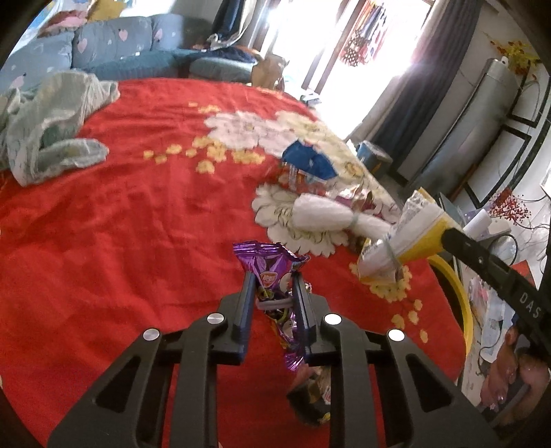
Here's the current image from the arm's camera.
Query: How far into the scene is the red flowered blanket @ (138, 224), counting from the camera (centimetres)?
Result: 15.1
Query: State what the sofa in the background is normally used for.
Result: It is normally used for sitting on.
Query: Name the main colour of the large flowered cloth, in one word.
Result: Red.
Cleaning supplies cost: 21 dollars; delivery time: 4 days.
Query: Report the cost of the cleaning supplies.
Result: The cleaning supplies cost 21 dollars.
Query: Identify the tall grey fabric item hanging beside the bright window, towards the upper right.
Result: It is a curtain.
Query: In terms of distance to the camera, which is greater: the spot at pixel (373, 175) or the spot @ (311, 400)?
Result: spot at pixel (373, 175)
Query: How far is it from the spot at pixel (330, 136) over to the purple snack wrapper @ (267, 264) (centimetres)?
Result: 37.5
